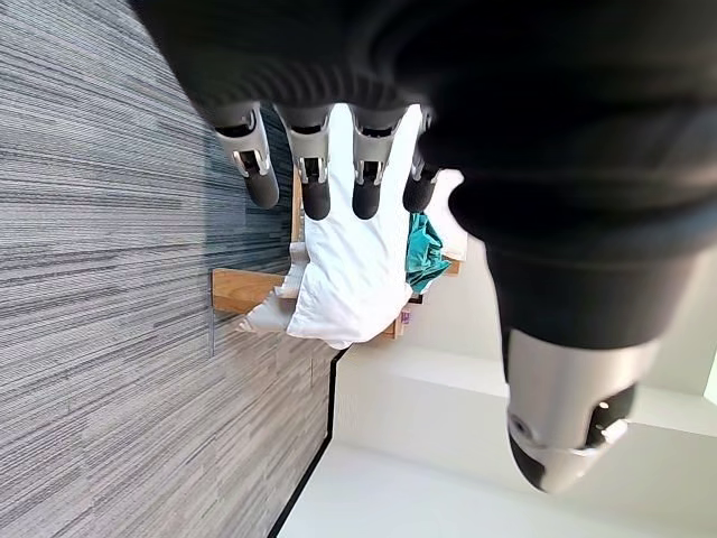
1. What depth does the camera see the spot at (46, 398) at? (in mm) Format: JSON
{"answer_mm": 635}
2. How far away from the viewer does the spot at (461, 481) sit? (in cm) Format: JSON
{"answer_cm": 219.4}
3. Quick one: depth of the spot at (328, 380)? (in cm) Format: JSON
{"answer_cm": 232.1}
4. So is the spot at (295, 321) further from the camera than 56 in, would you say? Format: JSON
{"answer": false}
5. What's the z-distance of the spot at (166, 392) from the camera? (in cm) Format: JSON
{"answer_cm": 92.4}
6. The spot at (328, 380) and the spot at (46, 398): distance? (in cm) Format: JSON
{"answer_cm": 176.7}
